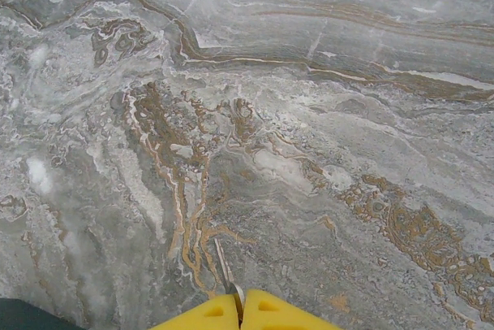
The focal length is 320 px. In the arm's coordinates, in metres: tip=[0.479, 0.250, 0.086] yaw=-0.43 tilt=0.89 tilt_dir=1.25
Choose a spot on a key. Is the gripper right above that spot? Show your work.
Key: pixel (223, 266)
Going straight down, the gripper lands at: (258, 319)
Error right in the picture ~ -0.017 m
Error up in the picture ~ 0.026 m
Picture right, in the arm's axes = (cos(yaw), sin(yaw)) = (cos(-0.43), sin(-0.43)) = (0.909, -0.417)
Picture up, in the arm's axes = (-sin(yaw), cos(yaw)) = (0.417, 0.909)
Move = error right * picture right + error up * picture up = -0.017 * (0.909, -0.417) + 0.026 * (0.417, 0.909) = (-0.005, 0.031) m
New position = tip + move = (0.479, 0.250) + (-0.005, 0.031) = (0.474, 0.281) m
Distance to move = sqrt((-0.005)**2 + 0.031**2) = 0.031 m
Lined up (within 0.02 m)? 0.031 >= 0.02, so no
